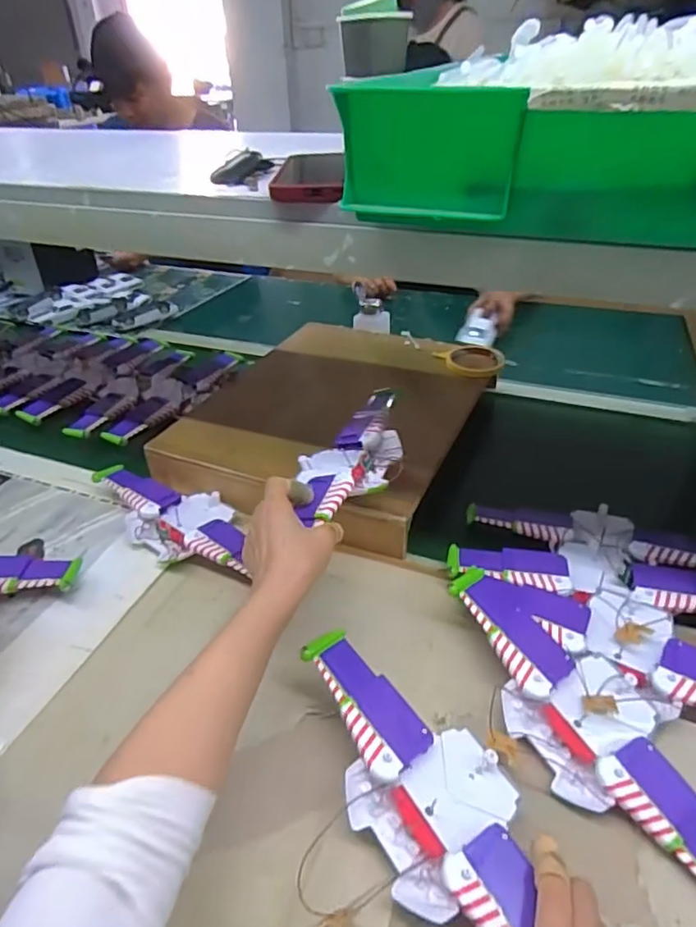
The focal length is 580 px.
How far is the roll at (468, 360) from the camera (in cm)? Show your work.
Endpoints: (433, 357), (505, 362)
Physical span ≈ 11.0 cm
Apparent span = √((505 - 433)² + (362 - 357)²) = 72 px
Depth = focal length × physical span / apparent span = 580 × 11.0 / 72 = 88.6 cm
